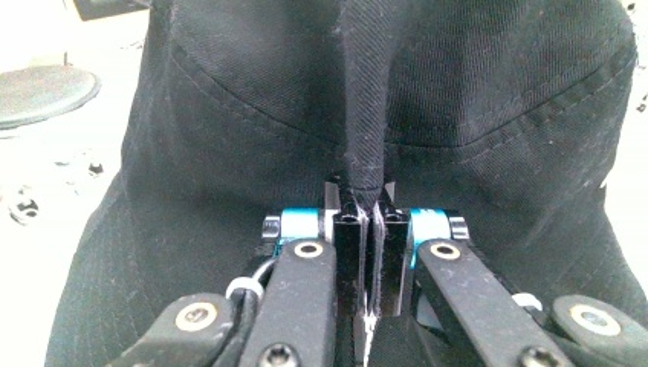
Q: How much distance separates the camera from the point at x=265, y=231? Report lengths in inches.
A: 3.4 in
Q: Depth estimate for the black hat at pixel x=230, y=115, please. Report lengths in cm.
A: 9.5 cm
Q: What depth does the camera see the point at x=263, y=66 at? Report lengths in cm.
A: 9.2 cm
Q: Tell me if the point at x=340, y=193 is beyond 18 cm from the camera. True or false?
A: False
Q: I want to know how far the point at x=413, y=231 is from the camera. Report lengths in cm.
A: 8.5 cm
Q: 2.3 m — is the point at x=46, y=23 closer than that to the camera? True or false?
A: True
